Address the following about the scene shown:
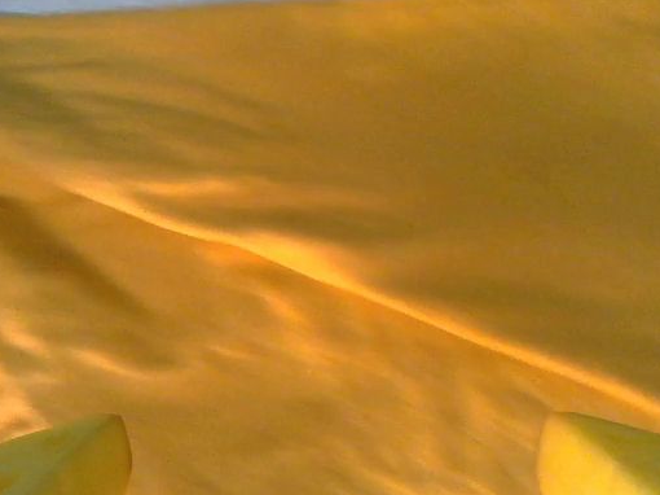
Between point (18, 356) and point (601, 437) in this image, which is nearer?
point (601, 437)

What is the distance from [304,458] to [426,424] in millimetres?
47

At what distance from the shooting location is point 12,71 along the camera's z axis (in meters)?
0.229

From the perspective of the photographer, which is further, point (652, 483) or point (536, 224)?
point (536, 224)

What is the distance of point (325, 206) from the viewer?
19.3 cm

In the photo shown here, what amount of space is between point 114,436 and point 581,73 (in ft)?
0.578

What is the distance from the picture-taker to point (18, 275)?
225 mm

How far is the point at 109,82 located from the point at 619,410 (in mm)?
232

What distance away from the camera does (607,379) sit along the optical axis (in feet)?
0.550

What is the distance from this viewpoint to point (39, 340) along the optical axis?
21.9 centimetres

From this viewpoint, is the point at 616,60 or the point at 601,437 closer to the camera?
the point at 601,437

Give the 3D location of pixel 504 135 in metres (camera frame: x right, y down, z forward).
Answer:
(0.061, -0.039, 0.179)

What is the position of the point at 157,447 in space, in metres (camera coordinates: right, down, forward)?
(-0.071, 0.082, 0.206)

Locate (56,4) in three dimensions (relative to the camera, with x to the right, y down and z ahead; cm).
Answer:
(-12.5, -11.1, 22.8)

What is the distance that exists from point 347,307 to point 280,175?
5.8 cm

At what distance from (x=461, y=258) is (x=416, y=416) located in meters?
0.059

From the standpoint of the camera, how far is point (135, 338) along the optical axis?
0.210 metres

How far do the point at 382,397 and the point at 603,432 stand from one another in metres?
0.110

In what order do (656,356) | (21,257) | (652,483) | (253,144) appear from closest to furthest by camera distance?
(652,483) < (656,356) < (253,144) < (21,257)

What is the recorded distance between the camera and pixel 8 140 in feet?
0.739

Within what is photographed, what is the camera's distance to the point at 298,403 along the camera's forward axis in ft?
0.619

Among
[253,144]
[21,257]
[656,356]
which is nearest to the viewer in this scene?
[656,356]

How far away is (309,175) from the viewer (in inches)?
7.68
